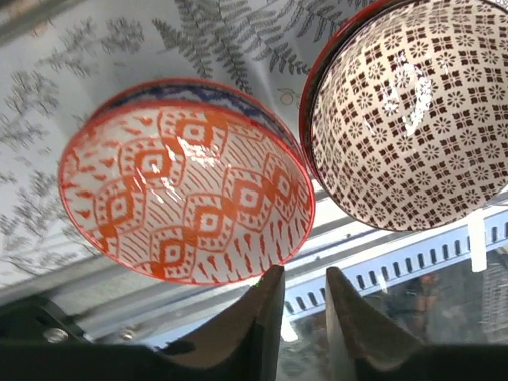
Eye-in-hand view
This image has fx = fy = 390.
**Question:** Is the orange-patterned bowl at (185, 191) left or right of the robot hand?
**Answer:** For the orange-patterned bowl at (185, 191), it's left.

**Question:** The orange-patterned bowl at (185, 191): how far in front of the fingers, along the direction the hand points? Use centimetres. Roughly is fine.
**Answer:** 8 centimetres forward.

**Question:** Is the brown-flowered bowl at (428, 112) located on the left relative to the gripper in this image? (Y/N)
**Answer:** N

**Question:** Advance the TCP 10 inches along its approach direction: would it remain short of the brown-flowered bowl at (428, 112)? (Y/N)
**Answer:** N

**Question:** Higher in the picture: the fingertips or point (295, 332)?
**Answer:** The fingertips are higher in the picture.

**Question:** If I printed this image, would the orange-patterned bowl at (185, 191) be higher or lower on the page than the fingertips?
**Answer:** The orange-patterned bowl at (185, 191) is higher in the image.

